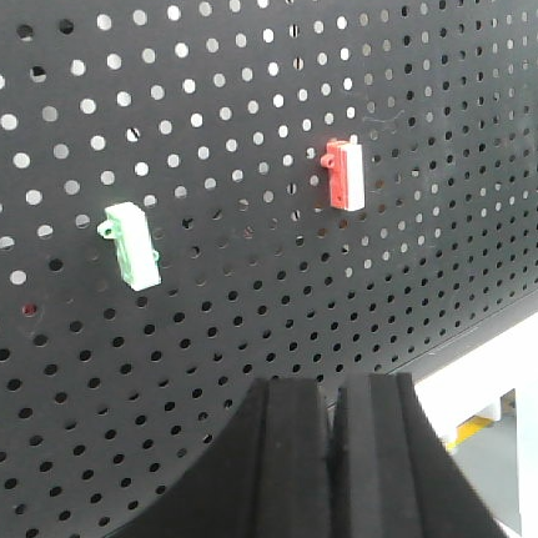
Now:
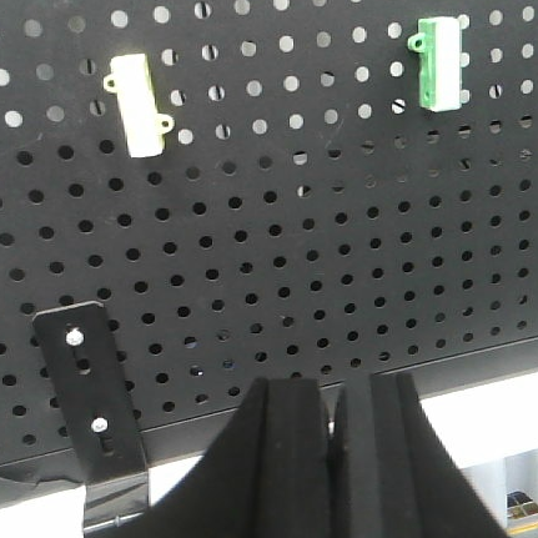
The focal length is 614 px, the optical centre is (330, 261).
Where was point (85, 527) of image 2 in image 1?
out of view
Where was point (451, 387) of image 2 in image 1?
hidden
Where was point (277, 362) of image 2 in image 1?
out of view
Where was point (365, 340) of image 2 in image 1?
[109, 500]
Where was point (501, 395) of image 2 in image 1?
hidden
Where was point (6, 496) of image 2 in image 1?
out of view
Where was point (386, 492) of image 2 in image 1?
on the gripper
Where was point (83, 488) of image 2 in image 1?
out of view
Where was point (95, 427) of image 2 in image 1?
out of view
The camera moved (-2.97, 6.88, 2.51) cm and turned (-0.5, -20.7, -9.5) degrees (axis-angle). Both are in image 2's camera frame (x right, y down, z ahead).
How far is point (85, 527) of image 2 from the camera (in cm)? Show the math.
In image 1: out of view, so can't triangulate
Estimated depth ~ 27.7 cm
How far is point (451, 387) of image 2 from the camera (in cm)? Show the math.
In image 1: hidden, so can't triangulate
Estimated depth ~ 34.2 cm
